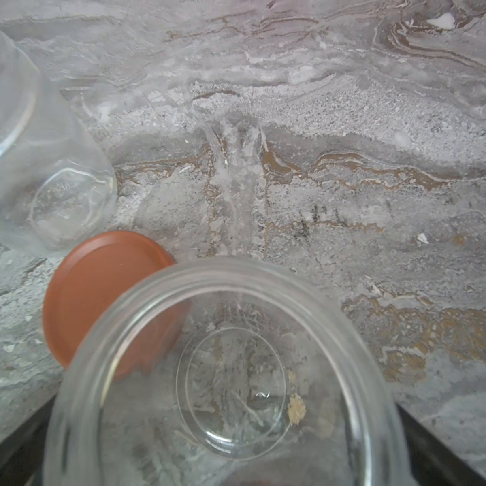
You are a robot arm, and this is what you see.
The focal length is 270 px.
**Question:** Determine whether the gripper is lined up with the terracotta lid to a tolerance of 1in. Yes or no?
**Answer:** No

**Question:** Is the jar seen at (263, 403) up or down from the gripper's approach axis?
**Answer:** down

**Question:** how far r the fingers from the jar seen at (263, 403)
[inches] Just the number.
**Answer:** 2.7

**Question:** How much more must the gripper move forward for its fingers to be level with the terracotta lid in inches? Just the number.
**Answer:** 3.4

